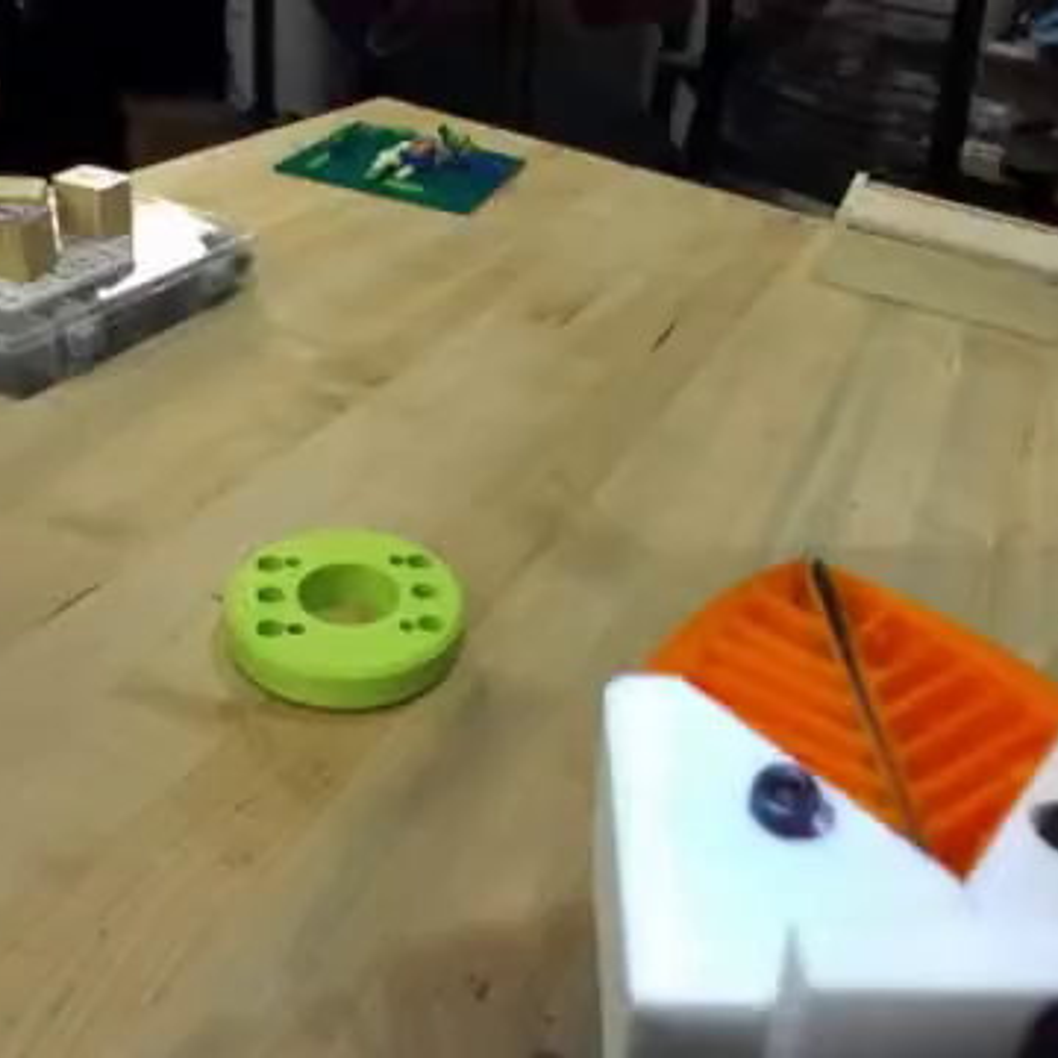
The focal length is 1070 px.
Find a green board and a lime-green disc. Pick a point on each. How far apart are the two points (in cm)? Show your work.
Green board: pixel (451, 189), depth ~ 86.1 cm
Lime-green disc: pixel (345, 606), depth ~ 41.9 cm
Gap across the image ~ 30.8 cm
Depth gap = 86.1 - 41.9 = 44.2 cm
Straight-line distance = sqrt(gap across the image**2 + depth gap**2) = sqrt(30.8**2 + 44.2**2) = 53.9 cm
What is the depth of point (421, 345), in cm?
63.0
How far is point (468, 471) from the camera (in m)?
0.525
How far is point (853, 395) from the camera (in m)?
0.659
